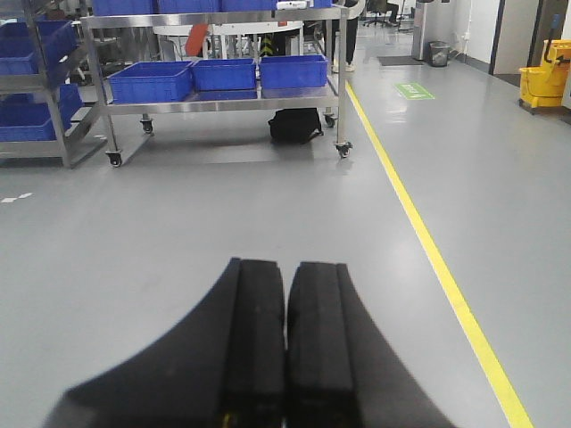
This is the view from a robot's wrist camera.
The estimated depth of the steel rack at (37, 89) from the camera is 241 cm.
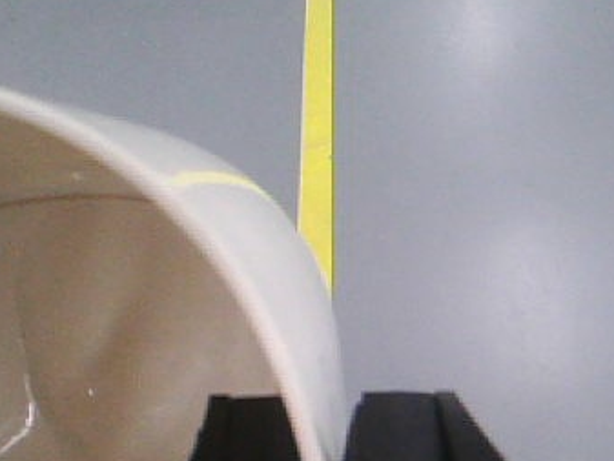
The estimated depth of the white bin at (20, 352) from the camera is 22 cm.
